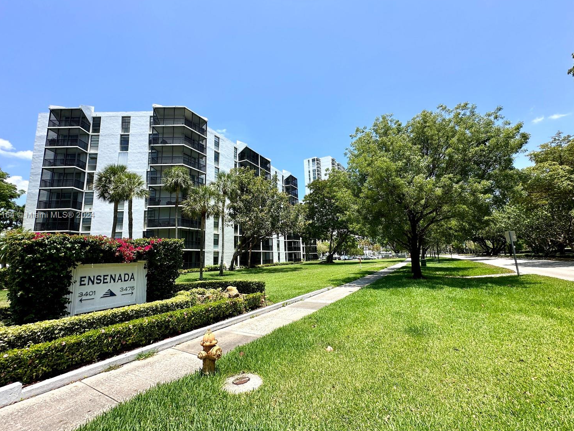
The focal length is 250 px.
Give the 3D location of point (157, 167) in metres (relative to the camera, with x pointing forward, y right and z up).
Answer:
(33.15, -17.64, 6.51)

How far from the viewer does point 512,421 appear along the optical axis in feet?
9.16

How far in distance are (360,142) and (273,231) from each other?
51.5ft

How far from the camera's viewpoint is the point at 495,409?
3.02 metres

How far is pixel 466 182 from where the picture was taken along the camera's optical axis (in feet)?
46.8

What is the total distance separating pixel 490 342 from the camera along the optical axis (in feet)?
17.0

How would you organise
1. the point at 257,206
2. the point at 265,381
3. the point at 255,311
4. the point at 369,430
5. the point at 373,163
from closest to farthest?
the point at 369,430
the point at 265,381
the point at 255,311
the point at 373,163
the point at 257,206

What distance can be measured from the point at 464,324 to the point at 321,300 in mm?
5347

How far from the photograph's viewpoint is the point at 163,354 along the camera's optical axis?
5.19m

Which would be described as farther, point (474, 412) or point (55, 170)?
point (55, 170)

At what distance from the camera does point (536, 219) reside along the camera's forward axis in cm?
3433

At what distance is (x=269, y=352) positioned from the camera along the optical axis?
492 cm

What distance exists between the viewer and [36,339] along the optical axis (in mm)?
4705

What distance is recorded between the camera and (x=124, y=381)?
400 centimetres

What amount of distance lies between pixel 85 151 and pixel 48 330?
37.8m

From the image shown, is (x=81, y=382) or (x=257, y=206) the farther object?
(x=257, y=206)

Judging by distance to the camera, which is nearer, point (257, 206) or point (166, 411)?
point (166, 411)

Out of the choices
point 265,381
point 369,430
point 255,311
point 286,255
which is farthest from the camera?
point 286,255

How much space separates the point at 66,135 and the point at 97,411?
42.7m

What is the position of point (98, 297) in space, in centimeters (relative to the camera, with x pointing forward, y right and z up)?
(683, -534, -232)

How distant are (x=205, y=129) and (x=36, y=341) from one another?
3692 cm

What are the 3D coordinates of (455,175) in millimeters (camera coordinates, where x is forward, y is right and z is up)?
(14412, 9612, 2277)

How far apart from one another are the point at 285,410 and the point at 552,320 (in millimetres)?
7776
